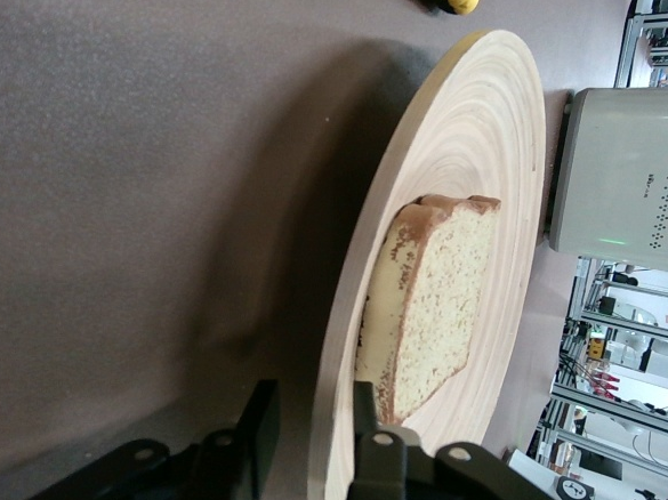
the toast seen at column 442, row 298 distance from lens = 21.3 centimetres.
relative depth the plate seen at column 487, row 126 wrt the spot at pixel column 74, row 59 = 15.3 centimetres.
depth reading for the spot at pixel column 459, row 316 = 25.3 centimetres.
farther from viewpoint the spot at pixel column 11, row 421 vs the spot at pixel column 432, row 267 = The spot at pixel column 432, row 267.
